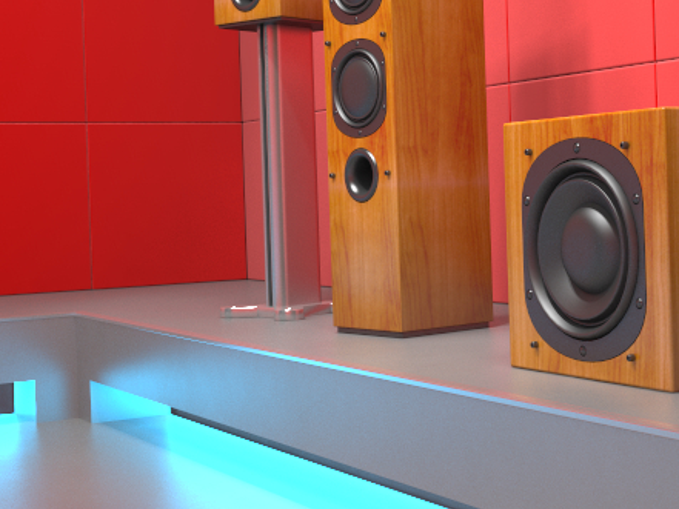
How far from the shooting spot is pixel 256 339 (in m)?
2.55

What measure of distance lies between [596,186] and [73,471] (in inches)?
52.0

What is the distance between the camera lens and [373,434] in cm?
202

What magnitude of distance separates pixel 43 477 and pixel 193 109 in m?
1.88

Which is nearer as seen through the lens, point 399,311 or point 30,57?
point 399,311

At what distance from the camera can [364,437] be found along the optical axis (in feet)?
6.72

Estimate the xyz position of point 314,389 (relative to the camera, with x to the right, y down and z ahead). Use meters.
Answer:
(-0.04, 0.21, 2.19)

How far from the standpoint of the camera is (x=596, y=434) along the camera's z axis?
5.07 feet

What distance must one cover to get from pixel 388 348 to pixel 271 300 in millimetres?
740

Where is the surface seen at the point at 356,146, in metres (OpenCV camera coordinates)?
(0.03, -0.20, 2.53)

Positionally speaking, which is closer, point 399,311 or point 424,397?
point 424,397

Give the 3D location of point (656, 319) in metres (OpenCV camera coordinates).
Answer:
(0.40, 0.08, 1.71)

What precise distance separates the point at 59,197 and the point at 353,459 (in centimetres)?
225

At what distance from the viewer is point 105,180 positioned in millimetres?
4170

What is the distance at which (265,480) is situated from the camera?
250 centimetres

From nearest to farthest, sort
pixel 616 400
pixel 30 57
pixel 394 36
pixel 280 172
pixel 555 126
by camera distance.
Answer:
1. pixel 616 400
2. pixel 555 126
3. pixel 394 36
4. pixel 280 172
5. pixel 30 57

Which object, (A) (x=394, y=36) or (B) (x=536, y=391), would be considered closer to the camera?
(B) (x=536, y=391)

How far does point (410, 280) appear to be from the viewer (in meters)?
2.47

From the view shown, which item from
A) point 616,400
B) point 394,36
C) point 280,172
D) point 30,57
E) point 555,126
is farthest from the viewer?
point 30,57

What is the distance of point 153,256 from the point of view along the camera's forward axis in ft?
13.9

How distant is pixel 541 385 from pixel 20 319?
1.76 meters

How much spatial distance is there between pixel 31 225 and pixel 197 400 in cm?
161

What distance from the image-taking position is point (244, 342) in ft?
8.14
